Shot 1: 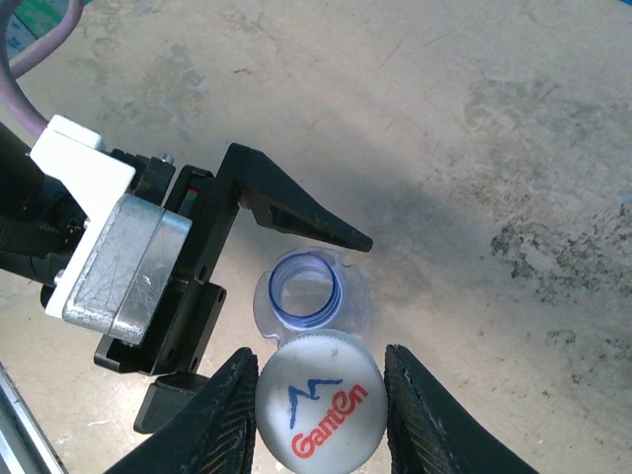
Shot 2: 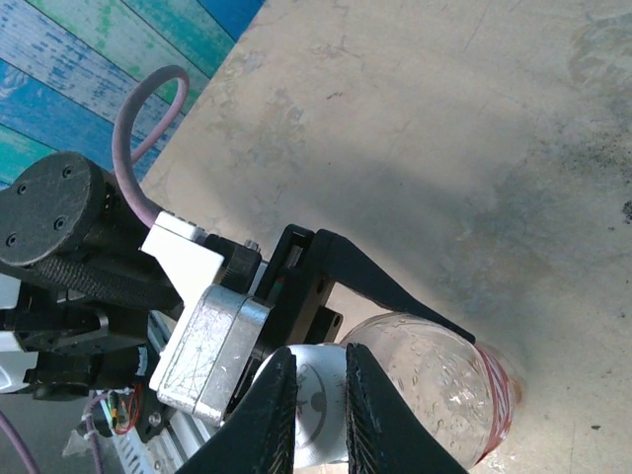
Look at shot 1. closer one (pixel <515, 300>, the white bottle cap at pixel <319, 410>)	the white bottle cap at pixel <319, 410>
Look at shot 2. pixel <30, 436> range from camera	58.4 cm
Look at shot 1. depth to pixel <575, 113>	37.7 cm
